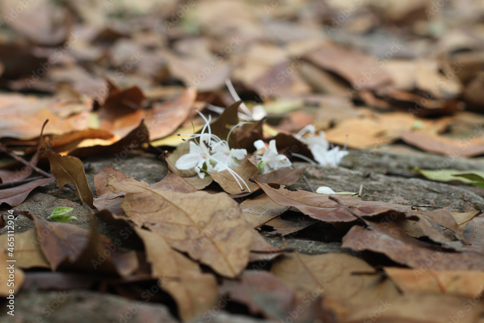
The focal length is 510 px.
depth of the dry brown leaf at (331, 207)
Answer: ~9.3 in
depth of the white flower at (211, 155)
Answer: ~11.3 in
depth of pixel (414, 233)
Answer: ~8.9 in
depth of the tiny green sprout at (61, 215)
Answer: ~9.5 in
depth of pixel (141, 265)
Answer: ~7.9 in
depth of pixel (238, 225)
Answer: ~8.4 in
